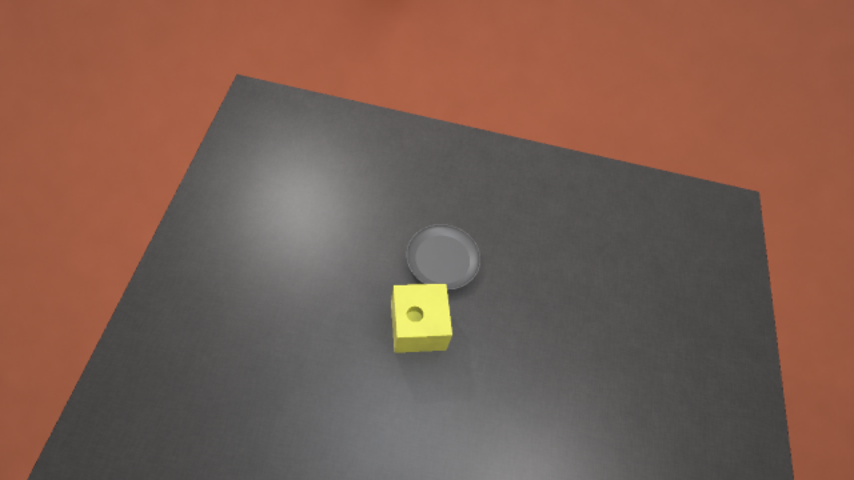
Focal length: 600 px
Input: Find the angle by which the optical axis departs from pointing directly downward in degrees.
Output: approx. 31 deg
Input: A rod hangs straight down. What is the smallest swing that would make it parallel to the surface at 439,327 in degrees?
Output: approx. 90 deg
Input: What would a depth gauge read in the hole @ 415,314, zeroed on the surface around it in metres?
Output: approx. 0.020 metres
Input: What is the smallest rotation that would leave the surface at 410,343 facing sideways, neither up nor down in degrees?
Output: approx. 1 deg
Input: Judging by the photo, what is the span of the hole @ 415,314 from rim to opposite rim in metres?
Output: approx. 0.029 metres
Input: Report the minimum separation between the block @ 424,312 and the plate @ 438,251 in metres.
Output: approx. 0.016 metres
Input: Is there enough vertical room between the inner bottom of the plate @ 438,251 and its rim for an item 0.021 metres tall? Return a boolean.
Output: false
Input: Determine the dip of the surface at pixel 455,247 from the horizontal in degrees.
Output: approx. 1 deg
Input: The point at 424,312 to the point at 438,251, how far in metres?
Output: approx. 0.172 metres
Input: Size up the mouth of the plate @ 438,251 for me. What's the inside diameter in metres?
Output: approx. 0.134 metres
